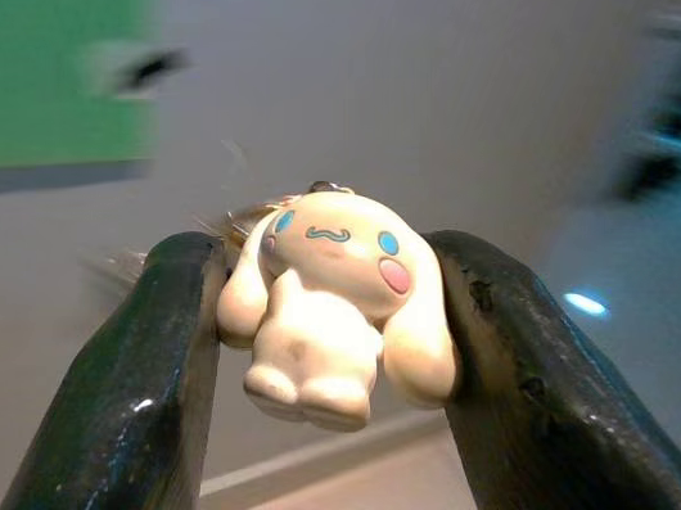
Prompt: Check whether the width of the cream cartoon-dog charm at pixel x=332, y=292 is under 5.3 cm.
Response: Yep.

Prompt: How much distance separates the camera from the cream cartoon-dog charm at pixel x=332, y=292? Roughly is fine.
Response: From the lens, the cream cartoon-dog charm at pixel x=332, y=292 is about 8 cm away.

